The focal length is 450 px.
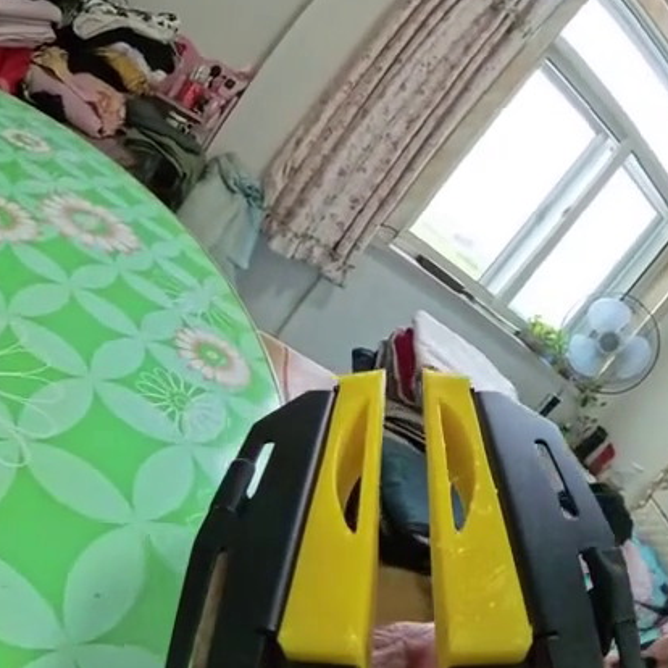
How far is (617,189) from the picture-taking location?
2592mm

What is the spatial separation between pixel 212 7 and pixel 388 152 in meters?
1.129

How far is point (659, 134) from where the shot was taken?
7.893 ft

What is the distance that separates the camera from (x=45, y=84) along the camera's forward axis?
1.352 metres

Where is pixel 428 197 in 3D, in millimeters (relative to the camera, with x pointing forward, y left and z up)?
(2262, -473, 708)

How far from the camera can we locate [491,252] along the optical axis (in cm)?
270.8

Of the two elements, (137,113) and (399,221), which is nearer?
(137,113)

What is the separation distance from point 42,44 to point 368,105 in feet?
4.417

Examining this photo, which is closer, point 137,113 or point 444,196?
point 137,113

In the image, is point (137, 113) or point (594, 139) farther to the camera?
point (594, 139)

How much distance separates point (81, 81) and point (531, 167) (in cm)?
238.5

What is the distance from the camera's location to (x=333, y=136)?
1905 mm

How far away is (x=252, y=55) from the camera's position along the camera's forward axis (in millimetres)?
1969

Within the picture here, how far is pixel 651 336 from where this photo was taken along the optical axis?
2072mm

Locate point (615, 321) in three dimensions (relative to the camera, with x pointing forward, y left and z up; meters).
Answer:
(2.131, -1.495, 0.093)

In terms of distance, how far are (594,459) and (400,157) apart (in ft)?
7.659

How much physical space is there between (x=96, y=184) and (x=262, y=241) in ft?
5.389

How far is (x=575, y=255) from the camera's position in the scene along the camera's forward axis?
2.751 meters

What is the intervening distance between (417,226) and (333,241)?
0.677 m

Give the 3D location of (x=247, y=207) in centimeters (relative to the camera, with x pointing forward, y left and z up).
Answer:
(192.9, 37.8, 54.7)

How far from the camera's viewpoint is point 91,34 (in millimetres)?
1403
